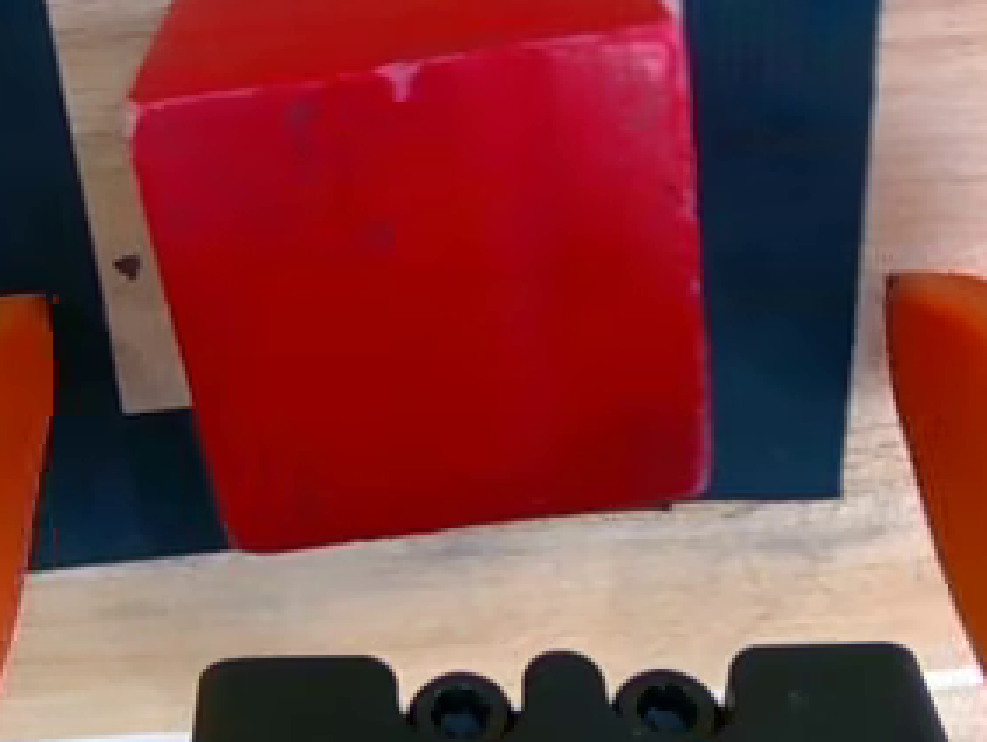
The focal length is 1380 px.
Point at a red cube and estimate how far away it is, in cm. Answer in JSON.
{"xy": [414, 145], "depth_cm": 9.9}
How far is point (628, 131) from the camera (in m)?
0.099
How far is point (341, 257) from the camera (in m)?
0.102
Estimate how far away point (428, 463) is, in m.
0.110
